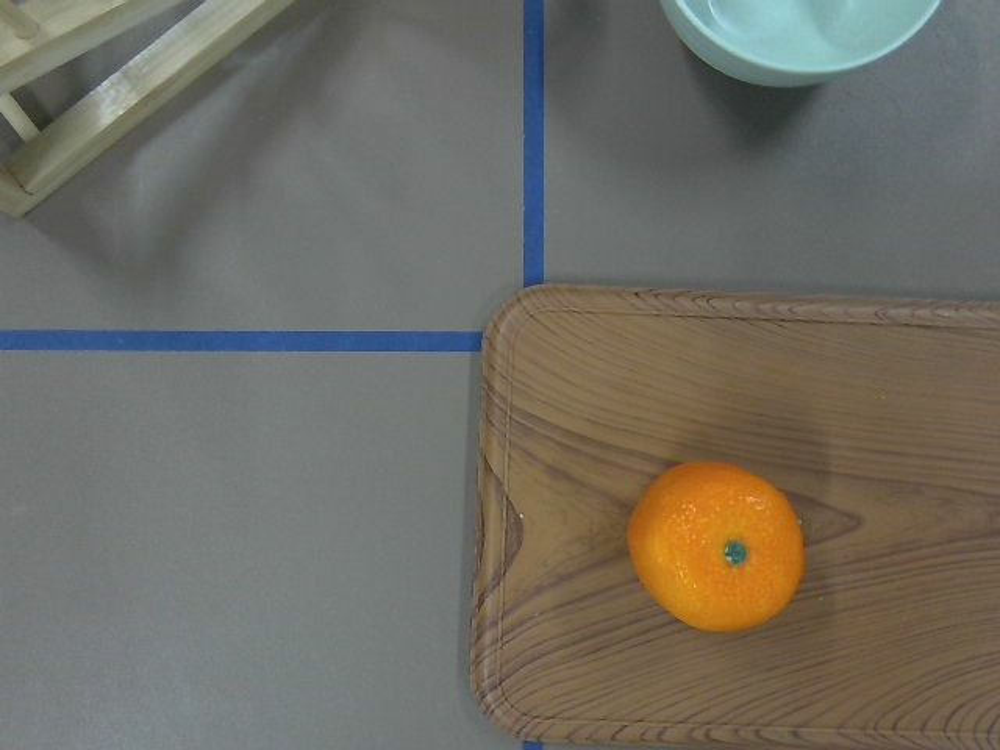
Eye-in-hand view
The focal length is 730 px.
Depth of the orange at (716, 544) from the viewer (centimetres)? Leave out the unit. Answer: 29.8
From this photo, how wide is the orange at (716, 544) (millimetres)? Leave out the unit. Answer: 73
